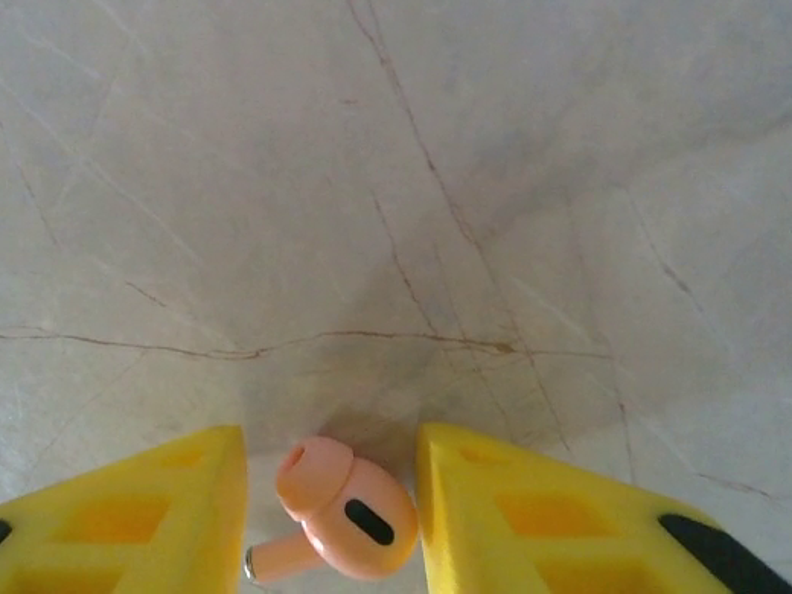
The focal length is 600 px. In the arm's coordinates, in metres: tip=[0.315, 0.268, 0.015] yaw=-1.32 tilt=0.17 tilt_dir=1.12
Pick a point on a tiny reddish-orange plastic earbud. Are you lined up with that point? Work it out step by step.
Tiny reddish-orange plastic earbud: pixel (354, 510)
Going straight down, the gripper lands at: (328, 456)
Gap right in the picture: about 0.005 m
Gap up in the picture: about -0.002 m
Picture right, in the arm's axes = (cos(yaw), sin(yaw)) = (cos(-1.32), sin(-1.32)) = (0.248, -0.969)
Picture up, in the arm's axes = (-sin(yaw), cos(yaw)) = (0.969, 0.248)
Move = gap right * picture right + gap up * picture up = 0.005 * (0.248, -0.969) + (-0.002) * (0.969, 0.248) = (-0.001, -0.005) m
Goal = tip + move = (0.315, 0.268) + (-0.001, -0.005) = (0.314, 0.263) m
Length of the move = sqrt((-0.001)^2 + (-0.005)^2) = 0.005 m
Lined up (within 0.02 m)? 0.005 < 0.02, so yes
